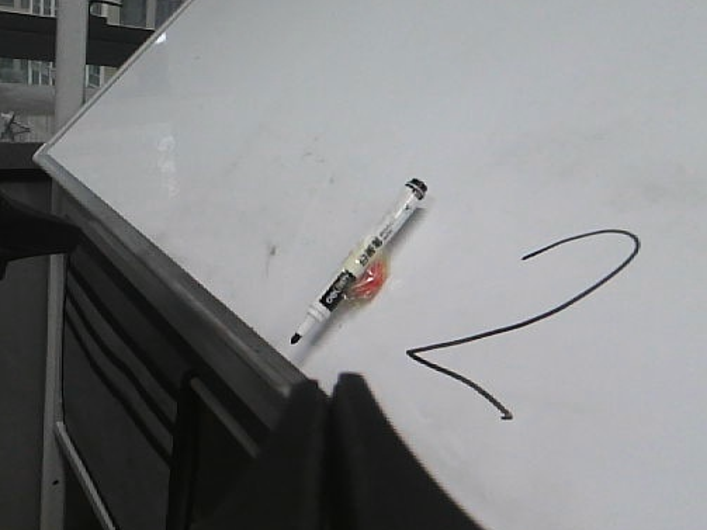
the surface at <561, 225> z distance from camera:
0.409 m
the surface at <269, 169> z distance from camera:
0.606 m
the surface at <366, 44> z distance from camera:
0.639 m
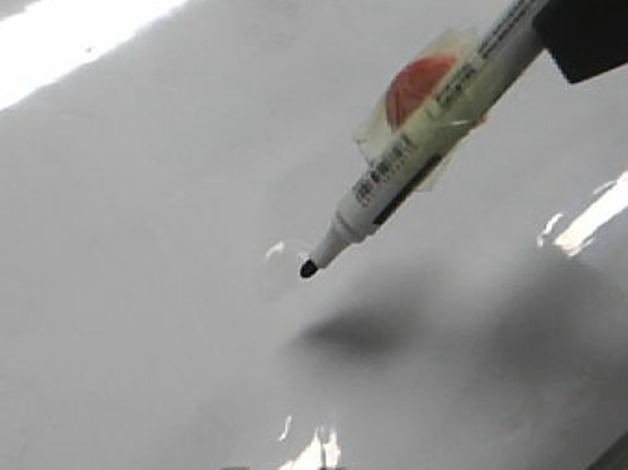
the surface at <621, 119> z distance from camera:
0.380 m
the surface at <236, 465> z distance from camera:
0.279 m
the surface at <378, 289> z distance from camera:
0.318 m
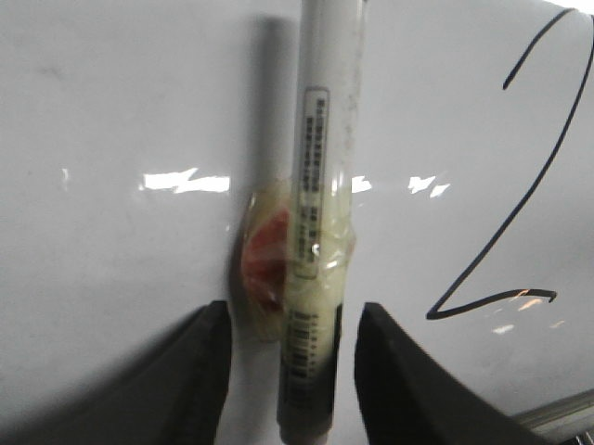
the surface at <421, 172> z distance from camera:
0.157 m
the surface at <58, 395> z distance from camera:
0.110 m
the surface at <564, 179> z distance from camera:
0.198 m
